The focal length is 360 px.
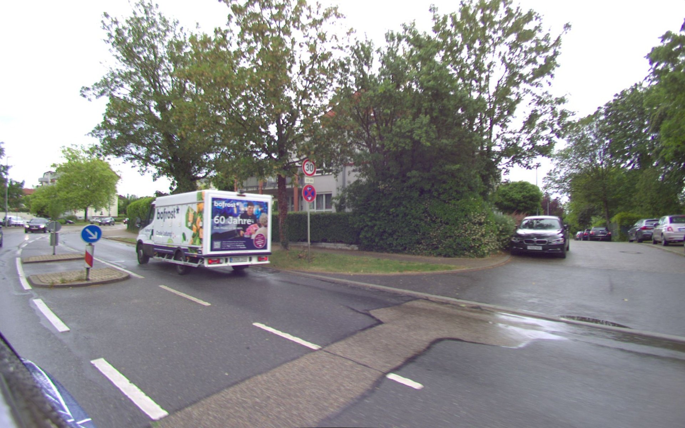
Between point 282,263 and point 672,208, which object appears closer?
point 282,263

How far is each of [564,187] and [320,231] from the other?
37502mm

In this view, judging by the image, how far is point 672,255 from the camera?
14.4 m

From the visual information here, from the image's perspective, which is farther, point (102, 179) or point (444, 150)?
point (102, 179)

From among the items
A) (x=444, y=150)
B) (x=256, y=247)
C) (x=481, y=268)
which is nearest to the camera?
(x=256, y=247)

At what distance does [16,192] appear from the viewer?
164 feet

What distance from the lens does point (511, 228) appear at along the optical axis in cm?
1365

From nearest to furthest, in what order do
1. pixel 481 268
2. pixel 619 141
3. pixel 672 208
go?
pixel 481 268
pixel 672 208
pixel 619 141

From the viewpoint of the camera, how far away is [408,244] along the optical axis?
1393 centimetres

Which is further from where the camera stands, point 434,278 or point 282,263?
point 434,278

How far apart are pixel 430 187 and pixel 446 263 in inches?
108

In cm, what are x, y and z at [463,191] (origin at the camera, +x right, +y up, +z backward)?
(451, 74, -1271)

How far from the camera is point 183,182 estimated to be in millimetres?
18499

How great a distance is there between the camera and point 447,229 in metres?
13.1

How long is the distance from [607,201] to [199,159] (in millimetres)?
41399

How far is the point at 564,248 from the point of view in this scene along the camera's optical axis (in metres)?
12.2

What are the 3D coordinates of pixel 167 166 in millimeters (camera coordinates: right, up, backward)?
(-8935, 2397, -18738)

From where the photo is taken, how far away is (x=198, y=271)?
29.3ft

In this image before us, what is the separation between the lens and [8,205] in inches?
1961

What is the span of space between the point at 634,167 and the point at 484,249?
4486 centimetres

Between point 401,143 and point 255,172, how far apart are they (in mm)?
5262

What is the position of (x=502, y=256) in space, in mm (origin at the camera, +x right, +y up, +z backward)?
(6237, -1607, -13442)

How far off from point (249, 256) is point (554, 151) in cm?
1163
